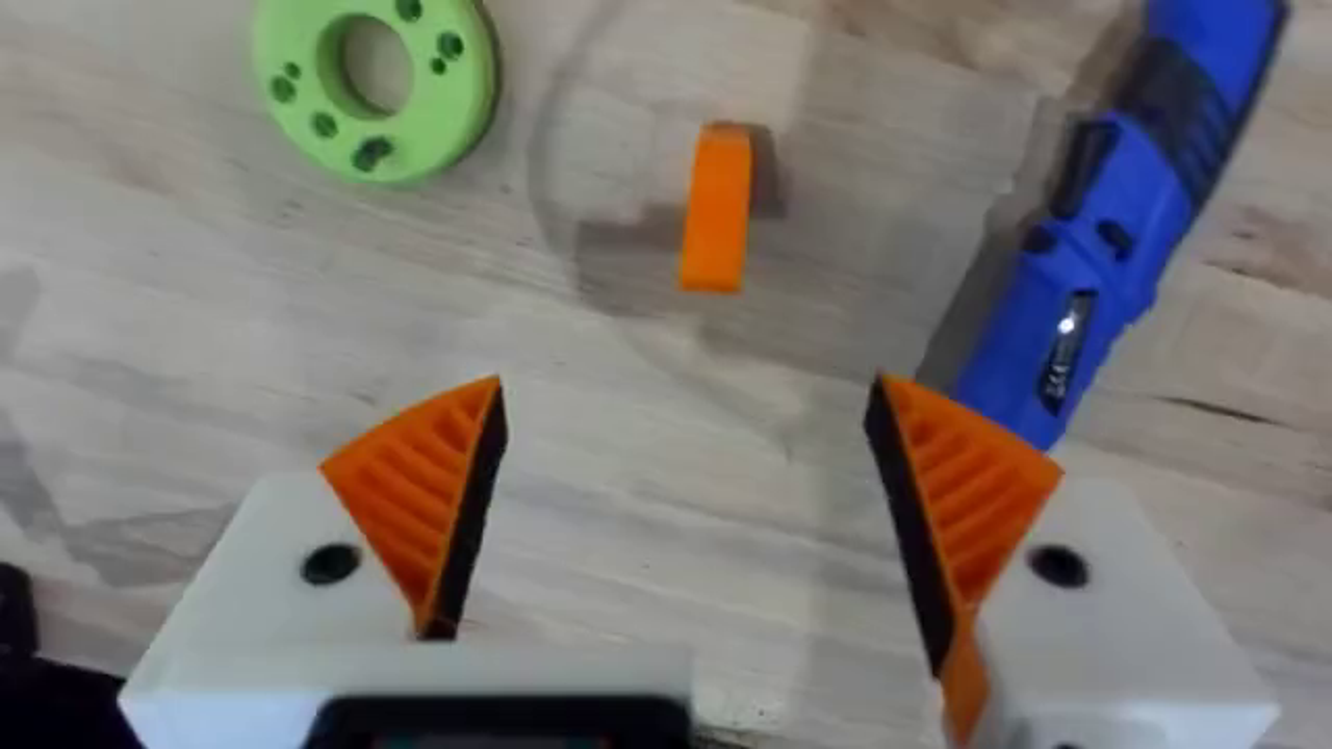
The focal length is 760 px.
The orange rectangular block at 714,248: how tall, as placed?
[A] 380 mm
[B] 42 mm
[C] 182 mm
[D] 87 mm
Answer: [D] 87 mm
